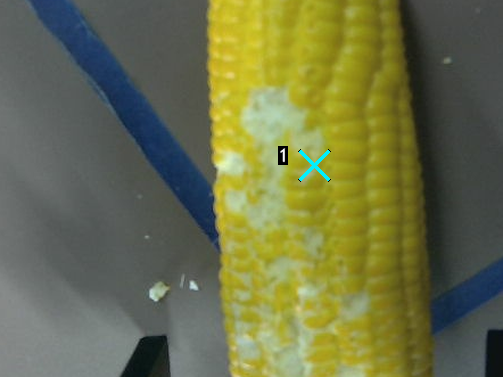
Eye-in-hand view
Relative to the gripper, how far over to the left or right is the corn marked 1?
Left: 0.6 cm.
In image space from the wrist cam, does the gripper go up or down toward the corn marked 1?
Up.
